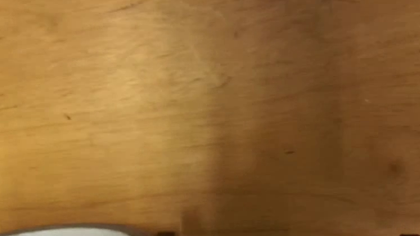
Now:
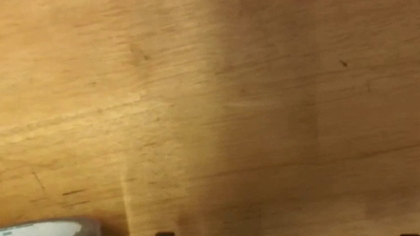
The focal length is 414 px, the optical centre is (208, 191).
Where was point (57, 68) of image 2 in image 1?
out of view
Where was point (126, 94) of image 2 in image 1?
out of view
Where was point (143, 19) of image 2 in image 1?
out of view
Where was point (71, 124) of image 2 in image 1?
out of view
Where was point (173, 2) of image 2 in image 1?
out of view
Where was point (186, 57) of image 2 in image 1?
out of view
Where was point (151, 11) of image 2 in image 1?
out of view
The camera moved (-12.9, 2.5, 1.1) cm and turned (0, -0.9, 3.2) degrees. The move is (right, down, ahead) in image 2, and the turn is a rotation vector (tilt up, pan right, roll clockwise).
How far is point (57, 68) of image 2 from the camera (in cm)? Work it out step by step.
Match in image 1: out of view, so can't triangulate
Estimated depth ≈ 19.8 cm
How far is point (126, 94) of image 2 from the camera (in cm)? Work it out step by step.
Match in image 1: out of view, so can't triangulate
Estimated depth ≈ 19.8 cm
